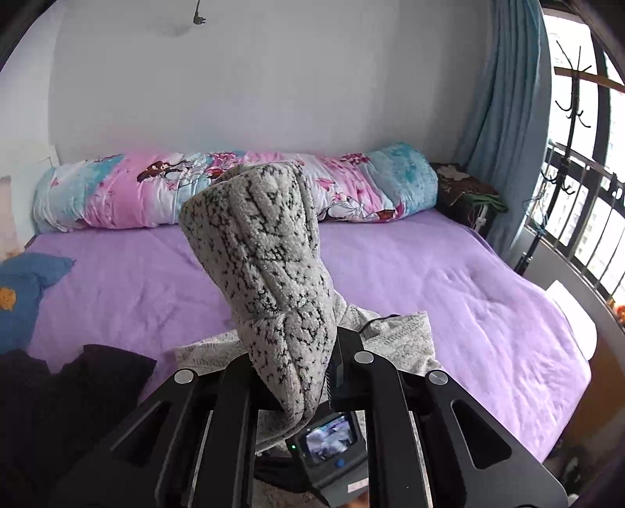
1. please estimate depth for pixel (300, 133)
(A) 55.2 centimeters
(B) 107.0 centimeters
B
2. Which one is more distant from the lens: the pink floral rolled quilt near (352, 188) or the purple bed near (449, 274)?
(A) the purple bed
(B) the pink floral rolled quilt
B
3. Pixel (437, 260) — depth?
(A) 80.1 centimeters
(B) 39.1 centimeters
A
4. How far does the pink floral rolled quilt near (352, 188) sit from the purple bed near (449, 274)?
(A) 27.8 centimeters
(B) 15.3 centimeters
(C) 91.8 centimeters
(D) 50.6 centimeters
D
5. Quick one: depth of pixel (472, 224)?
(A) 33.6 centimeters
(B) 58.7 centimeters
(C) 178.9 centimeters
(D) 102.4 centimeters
D
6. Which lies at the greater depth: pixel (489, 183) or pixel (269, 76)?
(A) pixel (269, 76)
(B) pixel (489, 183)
B
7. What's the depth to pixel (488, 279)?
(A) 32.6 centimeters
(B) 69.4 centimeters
B
